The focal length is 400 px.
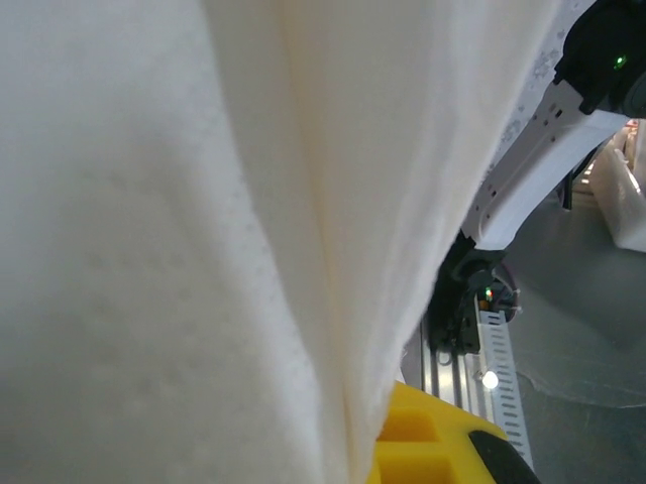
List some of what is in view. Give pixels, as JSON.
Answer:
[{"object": "napkins", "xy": [202, 232]}]

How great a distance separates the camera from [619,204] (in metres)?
0.707

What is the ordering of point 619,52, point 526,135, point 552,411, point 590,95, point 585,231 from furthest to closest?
point 585,231
point 552,411
point 526,135
point 590,95
point 619,52

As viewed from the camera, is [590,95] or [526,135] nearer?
[590,95]

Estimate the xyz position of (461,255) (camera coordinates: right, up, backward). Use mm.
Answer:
(167, -16, -495)

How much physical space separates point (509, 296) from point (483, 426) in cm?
60.4

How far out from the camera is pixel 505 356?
0.555 meters

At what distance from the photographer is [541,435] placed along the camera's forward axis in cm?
49.1

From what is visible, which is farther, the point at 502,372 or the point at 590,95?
the point at 502,372

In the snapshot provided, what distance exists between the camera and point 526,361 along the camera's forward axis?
55.2 centimetres

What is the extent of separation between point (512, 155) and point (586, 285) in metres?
0.367

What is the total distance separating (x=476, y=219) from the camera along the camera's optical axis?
469 mm

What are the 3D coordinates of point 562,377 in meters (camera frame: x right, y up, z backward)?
(0.324, -0.187, -0.541)

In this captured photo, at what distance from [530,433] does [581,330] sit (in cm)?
19.6

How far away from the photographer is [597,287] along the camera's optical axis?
647 mm

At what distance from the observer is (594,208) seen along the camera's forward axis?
2.538ft

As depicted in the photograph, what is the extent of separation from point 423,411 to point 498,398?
0.520 meters

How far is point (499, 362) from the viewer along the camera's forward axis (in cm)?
54.8
